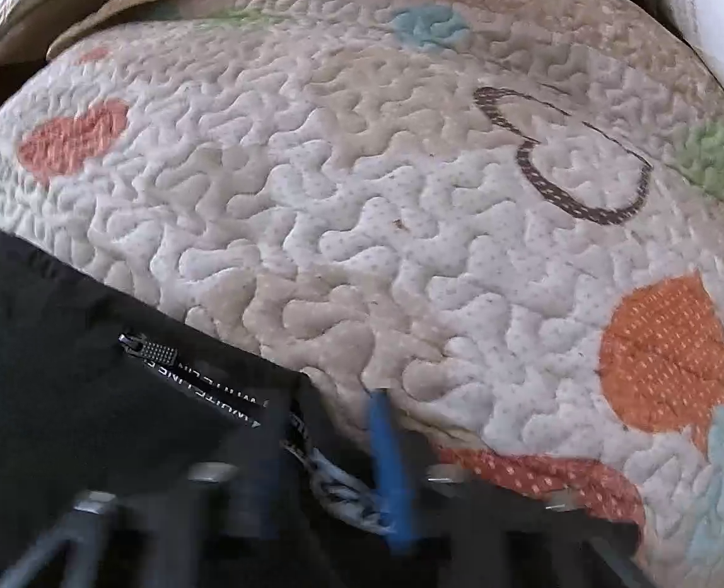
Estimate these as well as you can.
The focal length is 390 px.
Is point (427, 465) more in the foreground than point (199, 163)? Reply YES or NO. YES.
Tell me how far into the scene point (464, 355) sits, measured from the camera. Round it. 5 inches.
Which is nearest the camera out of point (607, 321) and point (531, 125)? Point (607, 321).
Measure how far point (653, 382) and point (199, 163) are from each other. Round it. 9 inches.
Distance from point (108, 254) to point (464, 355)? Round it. 6 inches.
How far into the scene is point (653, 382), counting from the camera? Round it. 5 inches.
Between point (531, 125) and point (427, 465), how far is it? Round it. 8 inches.
